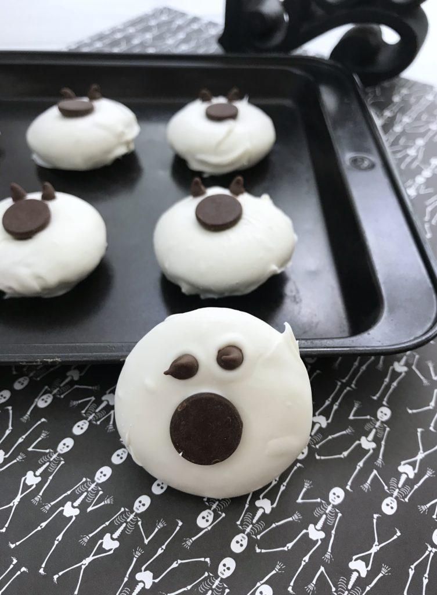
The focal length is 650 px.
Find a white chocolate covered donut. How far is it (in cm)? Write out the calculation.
Position in the image: (215, 402)
Edges: (115, 404), (311, 400)
Apparent size = sqrt((311 - 115)^2 + (404 - 400)^2) = 196 px
Real size: about 6.0 cm
Depth = focal length * real size / apparent size = 650 * 6.0 / 196 = 19.9 cm
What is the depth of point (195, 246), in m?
0.26
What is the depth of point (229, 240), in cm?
26.3
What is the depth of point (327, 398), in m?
0.24
